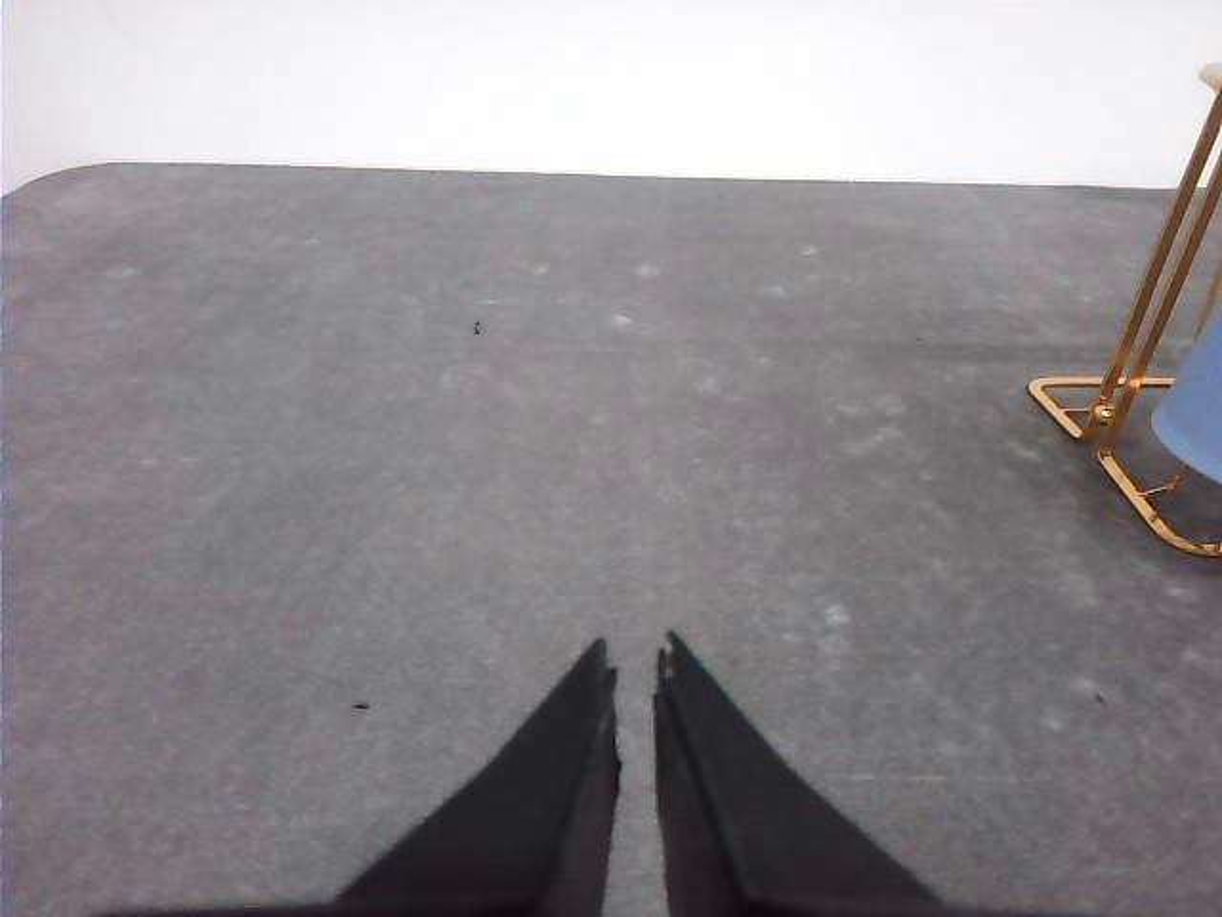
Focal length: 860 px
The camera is 20.4 centimetres above the table.
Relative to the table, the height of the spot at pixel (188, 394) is 0.0 centimetres.
